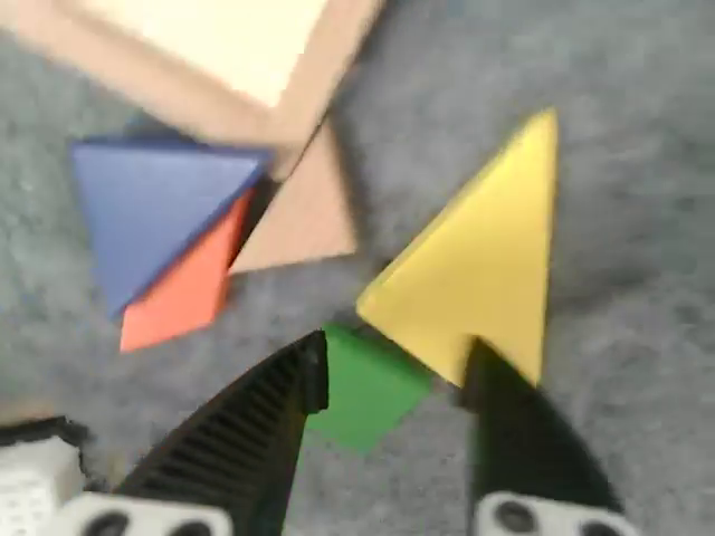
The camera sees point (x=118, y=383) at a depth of 7 in.
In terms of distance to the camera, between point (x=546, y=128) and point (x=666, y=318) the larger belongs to point (x=666, y=318).
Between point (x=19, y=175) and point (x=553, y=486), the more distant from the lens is point (x=19, y=175).
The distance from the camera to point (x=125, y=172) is 5 in.
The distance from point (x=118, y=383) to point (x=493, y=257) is 5 in.
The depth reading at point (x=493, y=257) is 5 in.
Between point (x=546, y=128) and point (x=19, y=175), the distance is 5 in.
